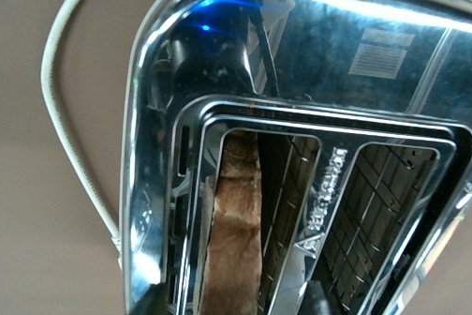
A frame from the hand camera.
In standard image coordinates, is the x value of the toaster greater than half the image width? yes
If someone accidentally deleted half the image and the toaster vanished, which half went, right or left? right
